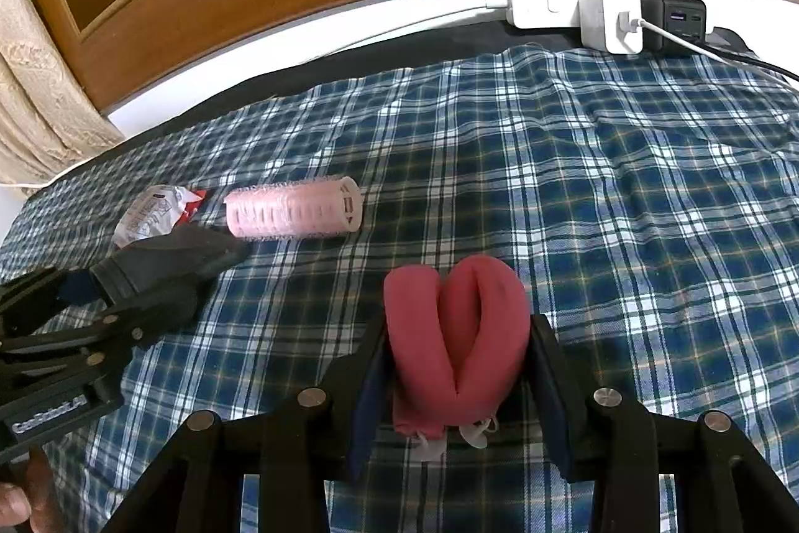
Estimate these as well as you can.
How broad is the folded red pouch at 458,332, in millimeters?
Best guess: 37 mm.
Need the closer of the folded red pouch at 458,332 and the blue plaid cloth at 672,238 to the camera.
The closer one is the folded red pouch.
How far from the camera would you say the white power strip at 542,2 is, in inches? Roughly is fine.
About 10 in from the camera.
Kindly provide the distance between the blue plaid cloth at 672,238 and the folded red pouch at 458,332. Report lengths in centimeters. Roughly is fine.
Roughly 10 cm.
